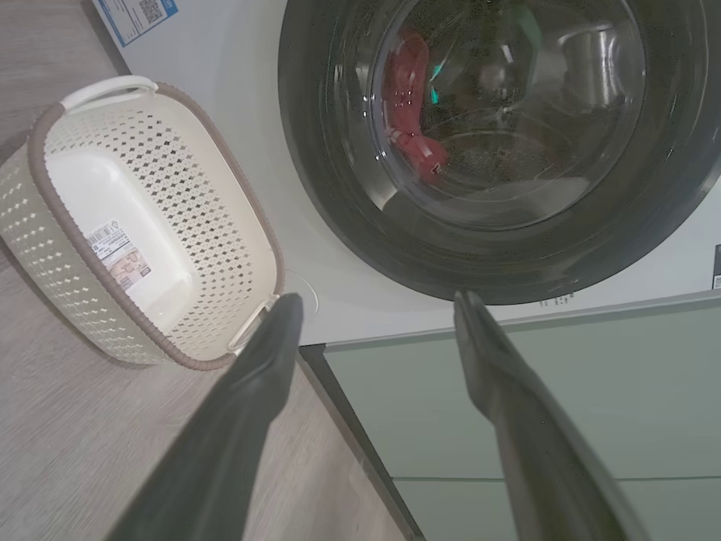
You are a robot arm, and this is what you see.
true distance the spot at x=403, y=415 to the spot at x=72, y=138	28 inches
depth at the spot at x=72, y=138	18 inches
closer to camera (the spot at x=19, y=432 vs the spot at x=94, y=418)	the spot at x=19, y=432
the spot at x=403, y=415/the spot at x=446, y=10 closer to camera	the spot at x=446, y=10
